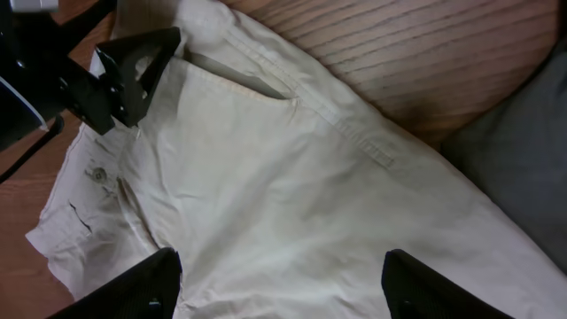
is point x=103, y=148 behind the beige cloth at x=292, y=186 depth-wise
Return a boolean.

True

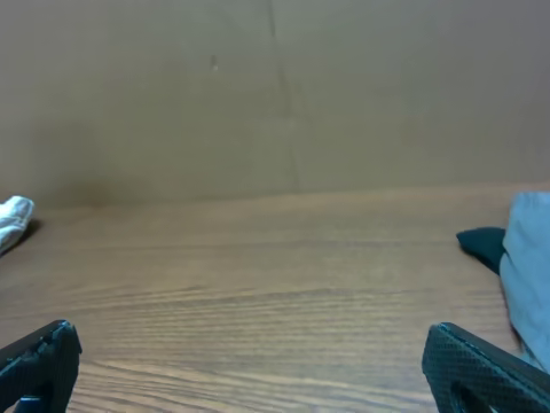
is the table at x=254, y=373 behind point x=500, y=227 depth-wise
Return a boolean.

False

